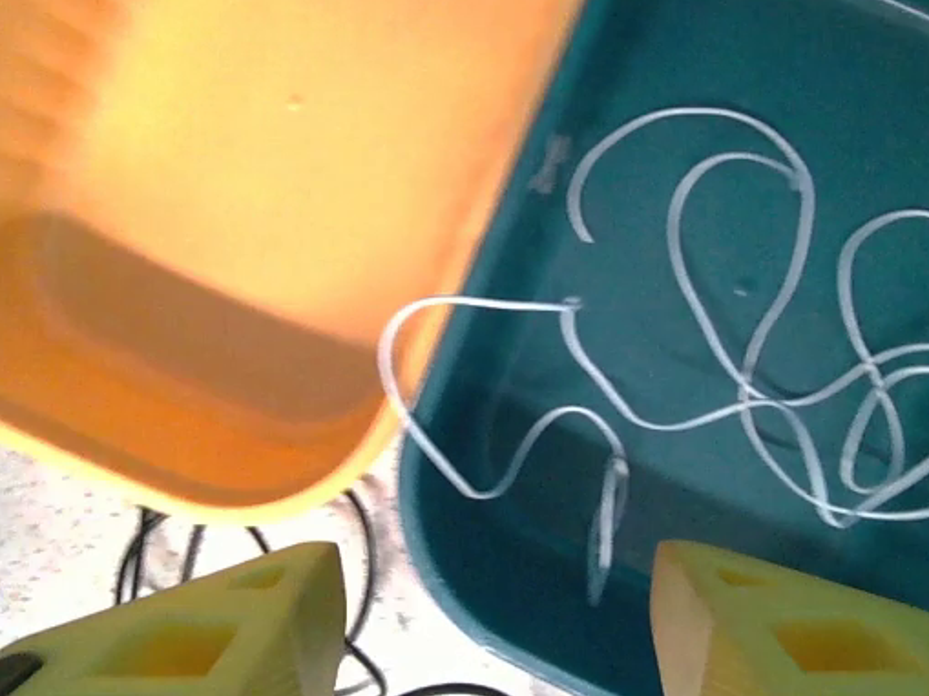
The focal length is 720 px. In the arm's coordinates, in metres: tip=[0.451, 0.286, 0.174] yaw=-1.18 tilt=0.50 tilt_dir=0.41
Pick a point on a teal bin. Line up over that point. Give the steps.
Teal bin: pixel (876, 11)
Going straight down, the gripper lands at: (502, 430)
Error right in the image ≈ 0.128 m
Error up in the image ≈ 0.140 m
Image right, in the arm's axes = (cos(yaw), sin(yaw)) = (cos(-1.18), sin(-1.18)) = (0.381, -0.925)
Image up, in the arm's axes = (-sin(yaw), cos(yaw)) = (0.925, 0.381)
Move = error right × image right + error up × image up = 0.128 × (0.381, -0.925) + 0.140 × (0.925, 0.381) = (0.178, -0.065) m
Target = tip + move = (0.451, 0.286) + (0.178, -0.065) = (0.629, 0.221) m
Distance to move = √(0.178² + (-0.065)²) = 0.189 m
Lined up before moving (within 0.02 m)? 0.189 ≥ 0.02, so no
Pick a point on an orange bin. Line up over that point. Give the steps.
Orange bin: pixel (219, 105)
Going straight down, the gripper lands at: (502, 430)
Error right in the image ≈ -0.098 m
Error up in the image ≈ 0.114 m
Image right, in the arm's axes = (cos(yaw), sin(yaw)) = (cos(-1.18), sin(-1.18)) = (0.381, -0.925)
Image up, in the arm's axes = (-sin(yaw), cos(yaw)) = (0.925, 0.381)
Move = error right × image right + error up × image up = -0.098 × (0.381, -0.925) + 0.114 × (0.925, 0.381) = (0.068, 0.134) m
Target = tip + move = (0.451, 0.286) + (0.068, 0.134) = (0.519, 0.420) m
Distance to move = √(0.068² + 0.134²) = 0.150 m
Lined up before moving (within 0.02 m)? 0.150 ≥ 0.02, so no
